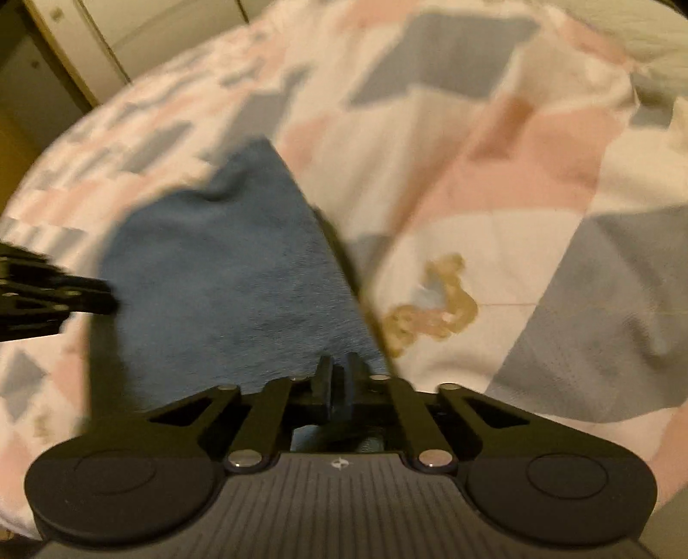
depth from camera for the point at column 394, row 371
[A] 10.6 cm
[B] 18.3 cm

B

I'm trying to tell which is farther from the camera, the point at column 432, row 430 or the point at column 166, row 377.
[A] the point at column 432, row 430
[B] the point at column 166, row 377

B

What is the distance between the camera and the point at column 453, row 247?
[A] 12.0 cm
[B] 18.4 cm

B

